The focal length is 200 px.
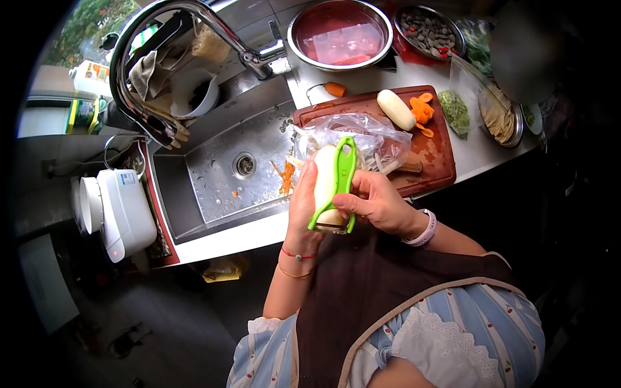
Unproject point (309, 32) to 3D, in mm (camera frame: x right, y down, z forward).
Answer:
(-23, -417, 394)

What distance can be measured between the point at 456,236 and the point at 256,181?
69.1cm

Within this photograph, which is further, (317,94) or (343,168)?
(317,94)

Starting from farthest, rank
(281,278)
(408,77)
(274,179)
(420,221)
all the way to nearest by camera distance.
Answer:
1. (274,179)
2. (408,77)
3. (281,278)
4. (420,221)

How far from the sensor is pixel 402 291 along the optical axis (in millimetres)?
198

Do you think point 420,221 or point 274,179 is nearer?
point 420,221

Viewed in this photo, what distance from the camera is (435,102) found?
16.93 inches

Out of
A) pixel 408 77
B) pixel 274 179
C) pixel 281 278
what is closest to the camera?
pixel 281 278

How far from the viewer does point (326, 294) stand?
244 millimetres

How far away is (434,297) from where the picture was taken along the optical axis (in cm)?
17.7

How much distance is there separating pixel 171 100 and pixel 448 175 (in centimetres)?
81.2

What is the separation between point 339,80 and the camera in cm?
47.5

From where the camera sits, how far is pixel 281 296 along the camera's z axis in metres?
0.306

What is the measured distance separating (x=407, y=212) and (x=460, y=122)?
0.402 m

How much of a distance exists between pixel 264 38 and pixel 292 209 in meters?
0.517

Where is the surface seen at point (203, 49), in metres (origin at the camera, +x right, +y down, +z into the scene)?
(-0.270, -0.336, 0.319)

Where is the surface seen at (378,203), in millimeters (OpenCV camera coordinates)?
(73, 13, 235)

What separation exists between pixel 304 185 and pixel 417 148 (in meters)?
0.336

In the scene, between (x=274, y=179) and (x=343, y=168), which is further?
(x=274, y=179)

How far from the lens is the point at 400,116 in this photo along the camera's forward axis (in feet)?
1.333

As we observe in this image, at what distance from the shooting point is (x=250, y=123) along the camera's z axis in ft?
2.385

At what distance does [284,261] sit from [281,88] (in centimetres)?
55.1

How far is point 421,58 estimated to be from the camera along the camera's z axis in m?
0.431
